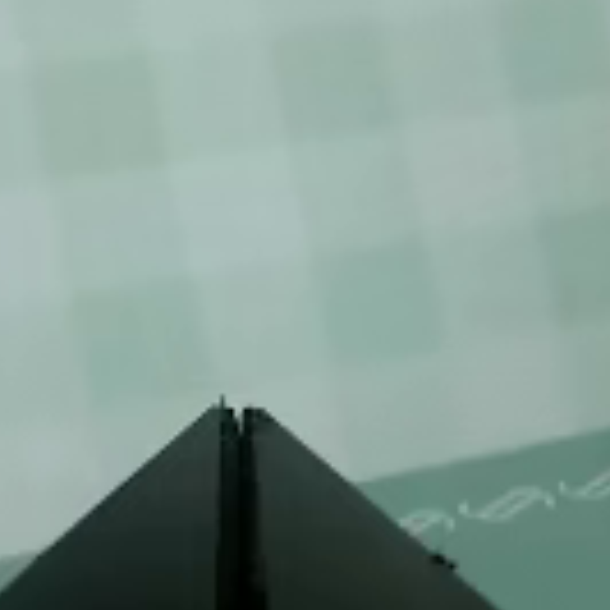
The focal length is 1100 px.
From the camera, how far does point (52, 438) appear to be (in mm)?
339

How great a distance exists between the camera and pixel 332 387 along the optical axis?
1.175 ft

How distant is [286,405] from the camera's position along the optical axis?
354mm

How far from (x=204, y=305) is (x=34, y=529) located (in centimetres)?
8.7

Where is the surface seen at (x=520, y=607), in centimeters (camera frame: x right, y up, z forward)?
(7.1, -10.1, 37.2)

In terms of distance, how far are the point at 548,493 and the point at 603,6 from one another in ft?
0.552

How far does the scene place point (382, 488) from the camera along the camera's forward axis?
1.183ft

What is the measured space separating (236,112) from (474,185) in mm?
84

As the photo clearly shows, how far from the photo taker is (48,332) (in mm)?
340

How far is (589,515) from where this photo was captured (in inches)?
14.80

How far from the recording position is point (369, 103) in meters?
0.365

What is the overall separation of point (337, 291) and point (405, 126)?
0.060 metres

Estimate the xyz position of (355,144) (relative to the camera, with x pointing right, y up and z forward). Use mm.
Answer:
(17, 53, 363)

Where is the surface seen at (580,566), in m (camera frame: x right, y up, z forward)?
(0.092, -0.088, 0.376)

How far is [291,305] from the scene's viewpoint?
356 mm

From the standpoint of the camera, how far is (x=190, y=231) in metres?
0.350

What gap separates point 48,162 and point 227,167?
57 mm
